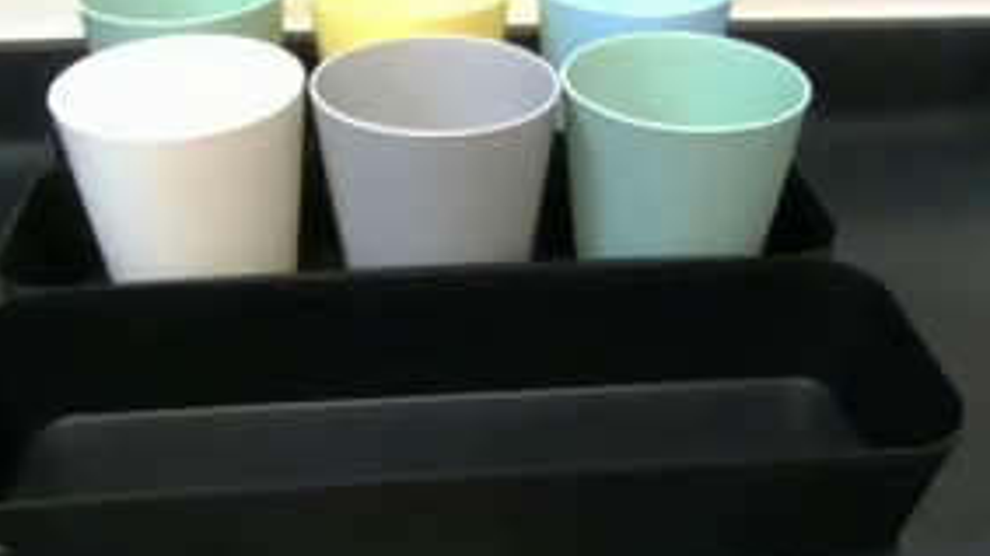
[request] will need to grip the green cup at column 655, row 173, how wide is it
Measure in cm.
[reply] Approximately 6.6 centimetres
[request] Please give distance of the black tray at column 362, row 428 from the green cup at column 655, row 173. Measure in cm.
[reply] Approximately 11.5 centimetres
